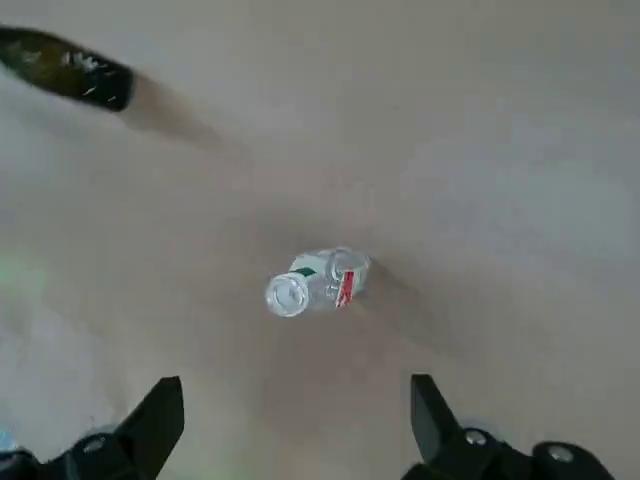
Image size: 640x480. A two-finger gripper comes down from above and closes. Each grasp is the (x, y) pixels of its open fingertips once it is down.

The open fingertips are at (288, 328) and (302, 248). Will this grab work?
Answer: Yes

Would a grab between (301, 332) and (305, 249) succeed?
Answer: Yes

